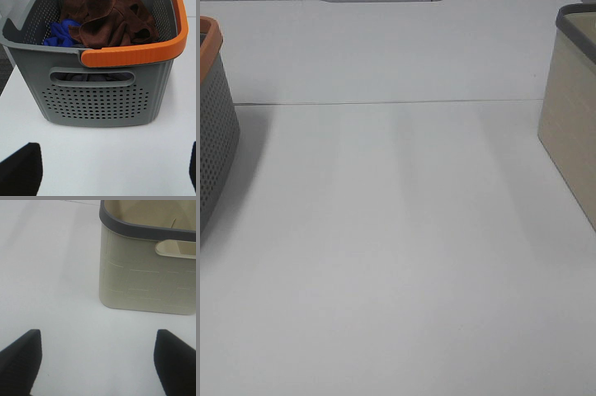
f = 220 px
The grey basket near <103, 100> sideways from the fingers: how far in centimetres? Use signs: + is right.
-1.6
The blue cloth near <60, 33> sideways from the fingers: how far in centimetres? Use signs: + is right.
-11.3
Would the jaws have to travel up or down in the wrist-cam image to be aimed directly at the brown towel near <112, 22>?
up
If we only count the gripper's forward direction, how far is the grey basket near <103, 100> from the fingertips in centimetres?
23.4
